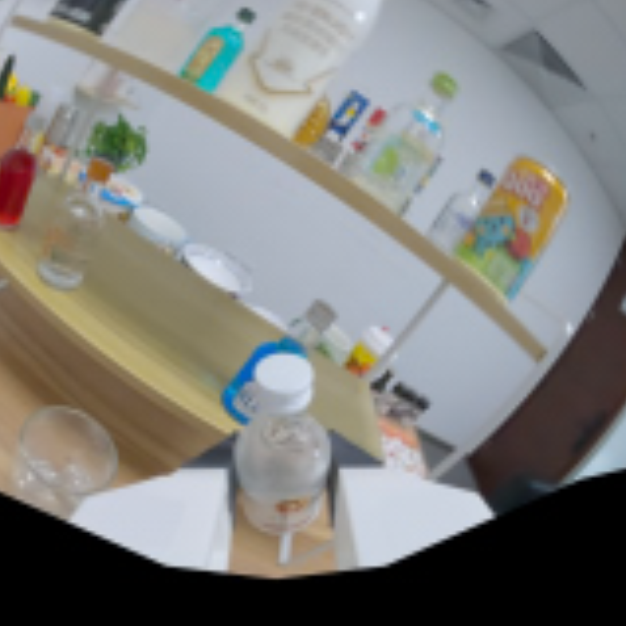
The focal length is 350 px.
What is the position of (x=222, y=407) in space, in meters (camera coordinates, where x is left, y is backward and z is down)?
(0.062, -0.232, 0.068)

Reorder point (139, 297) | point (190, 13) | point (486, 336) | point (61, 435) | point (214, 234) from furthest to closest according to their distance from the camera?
point (486, 336)
point (214, 234)
point (139, 297)
point (61, 435)
point (190, 13)

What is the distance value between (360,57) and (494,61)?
3.161ft

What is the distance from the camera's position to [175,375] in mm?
224

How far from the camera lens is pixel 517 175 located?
0.182 meters

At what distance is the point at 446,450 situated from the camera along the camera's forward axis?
264.2cm

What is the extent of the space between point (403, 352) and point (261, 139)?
2.283 m

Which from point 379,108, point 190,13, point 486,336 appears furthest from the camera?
point 486,336

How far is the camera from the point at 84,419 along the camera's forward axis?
169mm

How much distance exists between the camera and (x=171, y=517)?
7.1 centimetres

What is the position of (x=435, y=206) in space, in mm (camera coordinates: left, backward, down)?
(-758, -1937, -623)

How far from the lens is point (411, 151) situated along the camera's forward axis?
17.0cm

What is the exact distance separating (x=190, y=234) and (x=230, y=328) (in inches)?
72.99

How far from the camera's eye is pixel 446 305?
218.1cm

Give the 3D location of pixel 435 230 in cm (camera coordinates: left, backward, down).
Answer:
(-10.9, -28.5, -7.0)

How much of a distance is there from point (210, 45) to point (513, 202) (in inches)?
10.81

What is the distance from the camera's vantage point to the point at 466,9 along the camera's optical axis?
49.76 inches

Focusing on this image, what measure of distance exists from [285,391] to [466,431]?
3030 mm

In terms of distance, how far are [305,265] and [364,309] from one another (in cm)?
47.1

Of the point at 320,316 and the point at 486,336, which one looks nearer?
the point at 320,316

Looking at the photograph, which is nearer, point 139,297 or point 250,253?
point 139,297

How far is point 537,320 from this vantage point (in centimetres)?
226.3
